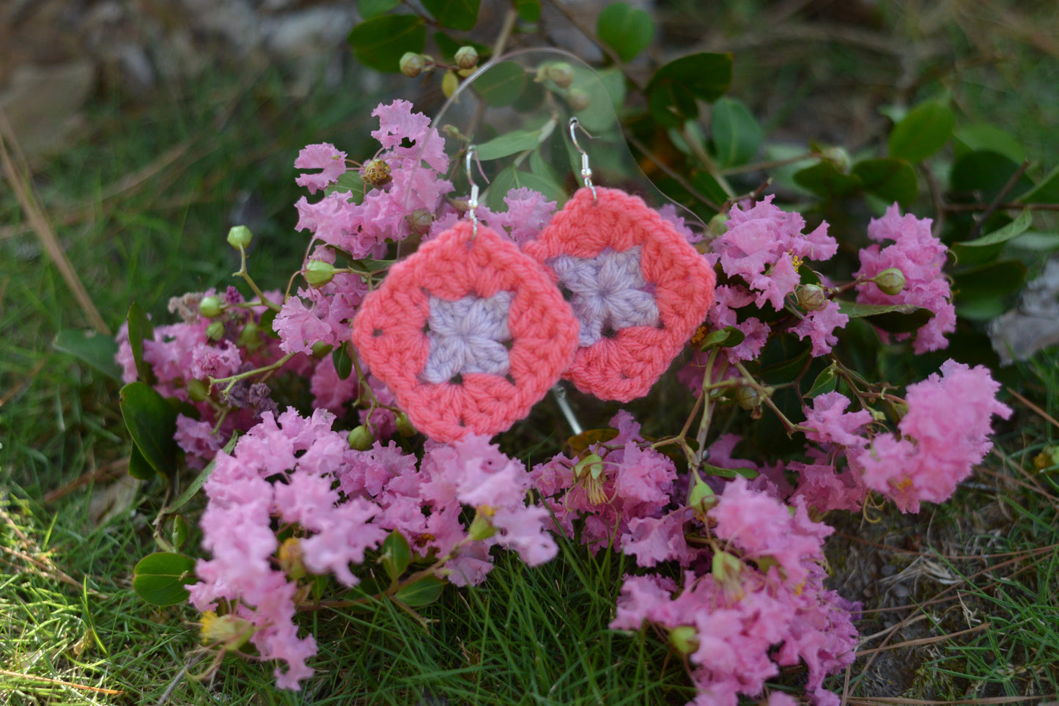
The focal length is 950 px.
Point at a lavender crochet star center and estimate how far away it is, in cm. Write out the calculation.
Position in the image: (606, 292)
Edge pixels: (550, 259), (658, 323)
Size in the image = √((658 - 550)² + (323 - 259)²) = 126 px
Physical size ≈ 3.1 cm
Distance = focal length × physical size / size in the image = 950 × 3.1 / 126 = 23.4 cm
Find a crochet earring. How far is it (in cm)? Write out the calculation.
Position in the image: (467, 332)
Edge pixels: (442, 440), (473, 147)
Size in the image = √((473 - 442)² + (440 - 147)²) = 295 px
Physical size ≈ 6.9 cm
Distance = focal length × physical size / size in the image = 950 × 6.9 / 295 = 22.2 cm
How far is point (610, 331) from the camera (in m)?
0.235
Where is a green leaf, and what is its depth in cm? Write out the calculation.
Position in the image: (150, 425)
Edge pixels: (133, 383), (171, 475)
Size in the image = √((171 - 133)² + (475 - 383)²) = 100 px
Physical size ≈ 2.7 cm
Distance = focal length × physical size / size in the image = 950 × 2.7 / 100 = 25.6 cm
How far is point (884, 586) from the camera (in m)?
0.263
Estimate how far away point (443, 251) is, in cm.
21.9
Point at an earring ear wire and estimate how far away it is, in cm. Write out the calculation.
Position in the image: (473, 190)
Edge pixels: (469, 145), (473, 237)
Size in the image = √((473 - 469)² + (237 - 145)²) = 92 px
Physical size ≈ 2.1 cm
Distance = focal length × physical size / size in the image = 950 × 2.1 / 92 = 21.7 cm
